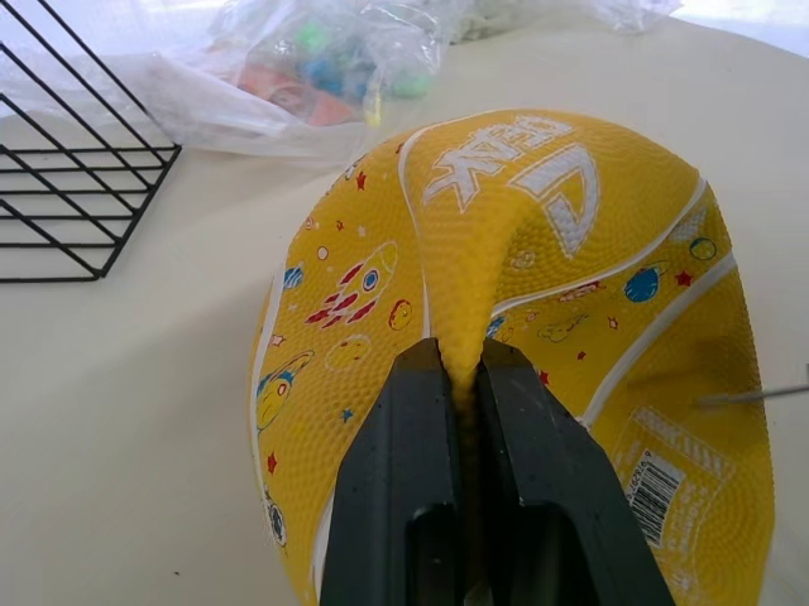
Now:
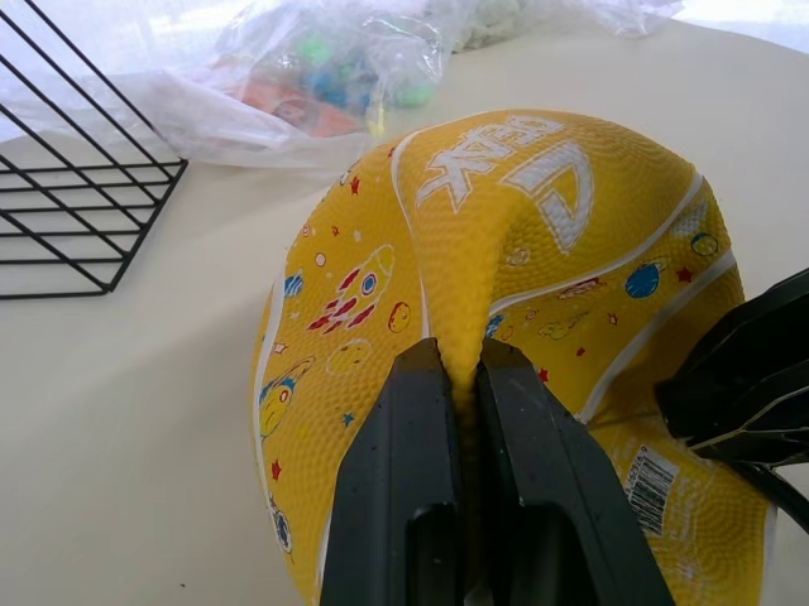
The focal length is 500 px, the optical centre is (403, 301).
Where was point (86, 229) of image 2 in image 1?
[78, 213]
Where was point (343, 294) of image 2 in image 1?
[343, 289]
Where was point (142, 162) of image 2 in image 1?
[134, 146]
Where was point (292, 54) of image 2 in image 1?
[289, 40]
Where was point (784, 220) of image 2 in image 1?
[774, 221]
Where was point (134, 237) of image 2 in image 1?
[126, 223]
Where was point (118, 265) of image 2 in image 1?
[110, 251]
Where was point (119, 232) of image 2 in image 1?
[111, 217]
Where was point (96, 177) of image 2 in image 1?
[88, 160]
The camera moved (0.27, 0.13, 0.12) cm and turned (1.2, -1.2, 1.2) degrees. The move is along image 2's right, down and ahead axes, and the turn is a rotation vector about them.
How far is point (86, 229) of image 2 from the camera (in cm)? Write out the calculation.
Same point in image 1: (78, 213)
Lens distortion: small
Without the rotation = (78, 213) rotated by (-1.2, 1.2, -1.2) degrees = (92, 231)
Disparity in x = 92 − 86 = 6 px, too small to triangulate
Depth by eye ≈ 33.8 cm
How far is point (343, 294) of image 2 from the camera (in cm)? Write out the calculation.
Same point in image 1: (343, 289)
Lens distortion: small
Without the rotation = (343, 289) rotated by (-1.2, 1.2, -1.2) degrees = (353, 301)
Disparity in x = 353 − 343 = 10 px
Pixels from centre = 353 − 403 = -50 px
Depth = (focal length × move right − pixels from centre × move ahead) ÷ disparity = (500 × 0.27 − (-50) × 0.12) ÷ 10 = (135 − (-6)) ÷ 10 = 141 ÷ 10 = 14.1 cm
